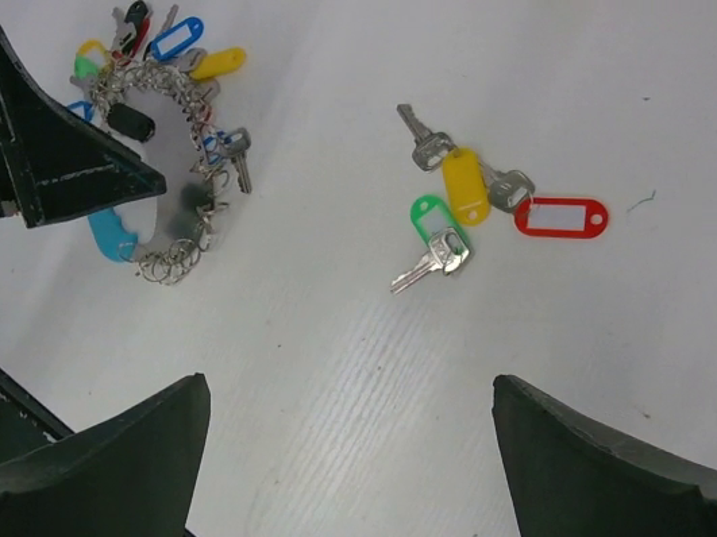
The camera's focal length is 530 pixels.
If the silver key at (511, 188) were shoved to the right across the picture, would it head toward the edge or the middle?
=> the edge
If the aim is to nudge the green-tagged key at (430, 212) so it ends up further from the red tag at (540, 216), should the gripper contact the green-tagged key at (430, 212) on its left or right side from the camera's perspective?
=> right
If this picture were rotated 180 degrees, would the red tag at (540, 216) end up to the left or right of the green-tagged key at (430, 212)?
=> left
